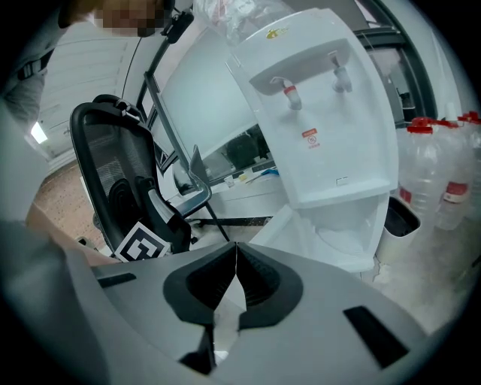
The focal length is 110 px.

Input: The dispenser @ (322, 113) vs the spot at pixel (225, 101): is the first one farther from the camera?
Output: No.
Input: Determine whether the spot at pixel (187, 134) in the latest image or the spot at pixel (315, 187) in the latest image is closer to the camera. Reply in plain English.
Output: That's the spot at pixel (315, 187) in the latest image.
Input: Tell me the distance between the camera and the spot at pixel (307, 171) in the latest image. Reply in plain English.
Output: 10.2 in.
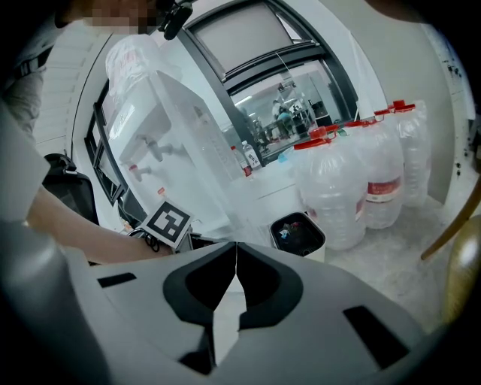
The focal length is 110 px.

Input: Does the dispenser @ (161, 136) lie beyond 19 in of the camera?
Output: No.
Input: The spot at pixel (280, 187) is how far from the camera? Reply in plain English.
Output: Somewhere near 22.8 in.
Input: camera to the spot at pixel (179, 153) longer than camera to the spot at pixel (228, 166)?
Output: No.
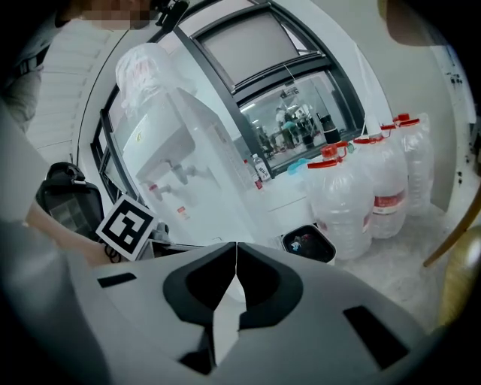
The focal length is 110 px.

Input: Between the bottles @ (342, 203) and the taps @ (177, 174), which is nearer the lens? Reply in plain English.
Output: The nearer one is the taps.
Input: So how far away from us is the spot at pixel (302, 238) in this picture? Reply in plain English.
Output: That's 19.5 in.
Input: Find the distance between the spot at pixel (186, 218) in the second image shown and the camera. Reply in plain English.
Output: About 6.8 in.
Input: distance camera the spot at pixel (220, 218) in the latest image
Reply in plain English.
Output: I'd estimate 12.0 in.
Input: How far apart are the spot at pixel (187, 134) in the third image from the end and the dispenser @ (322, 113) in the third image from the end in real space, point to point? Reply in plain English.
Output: It's about 60.7 in.
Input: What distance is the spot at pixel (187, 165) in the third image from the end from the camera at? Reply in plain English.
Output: Roughly 60.5 in from the viewpoint.
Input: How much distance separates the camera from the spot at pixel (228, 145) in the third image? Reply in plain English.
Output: 14.5 in from the camera.
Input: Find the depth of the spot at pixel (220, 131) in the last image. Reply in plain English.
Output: Around 13.3 in.
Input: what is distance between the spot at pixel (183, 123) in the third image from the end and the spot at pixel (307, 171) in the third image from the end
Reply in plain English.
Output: Close to 62.1 in.
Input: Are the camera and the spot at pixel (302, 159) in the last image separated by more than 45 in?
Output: No.
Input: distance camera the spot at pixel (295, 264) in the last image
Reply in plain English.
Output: Approximately 2.4 in.
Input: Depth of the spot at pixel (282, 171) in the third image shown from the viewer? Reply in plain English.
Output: The depth is 32.3 in.
